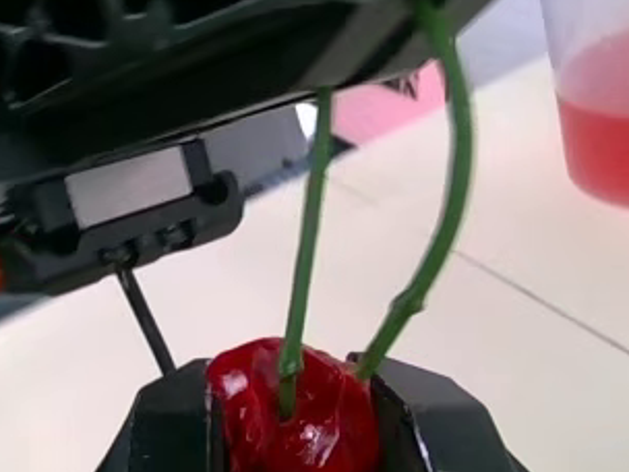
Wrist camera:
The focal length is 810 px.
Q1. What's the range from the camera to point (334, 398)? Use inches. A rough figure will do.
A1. 3 inches

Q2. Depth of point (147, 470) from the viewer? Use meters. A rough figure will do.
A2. 0.07 meters

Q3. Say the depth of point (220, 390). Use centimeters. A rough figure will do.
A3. 8 centimeters

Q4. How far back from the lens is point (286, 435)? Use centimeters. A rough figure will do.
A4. 8 centimeters

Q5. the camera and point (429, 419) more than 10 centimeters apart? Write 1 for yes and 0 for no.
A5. 0

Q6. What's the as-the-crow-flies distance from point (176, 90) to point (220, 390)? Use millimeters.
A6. 30 millimeters

